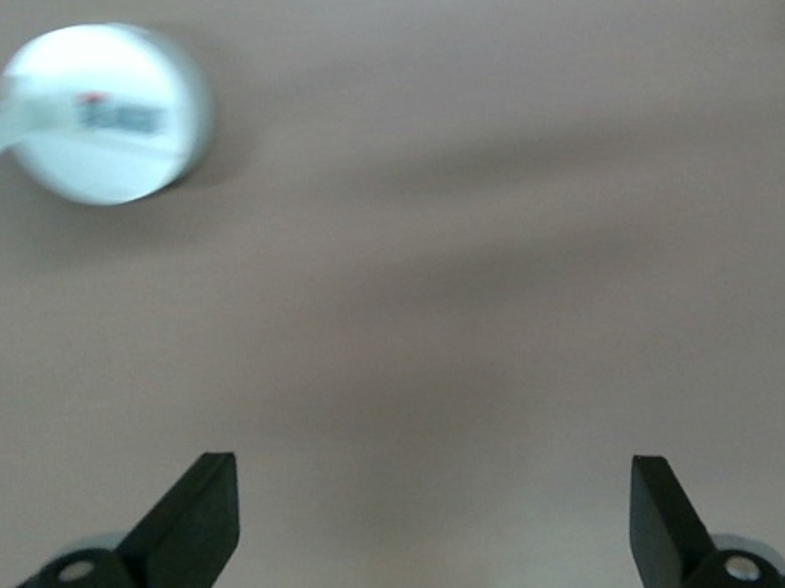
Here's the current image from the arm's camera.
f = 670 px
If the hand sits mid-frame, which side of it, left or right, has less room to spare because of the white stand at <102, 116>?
left
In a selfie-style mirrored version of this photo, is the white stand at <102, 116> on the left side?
no
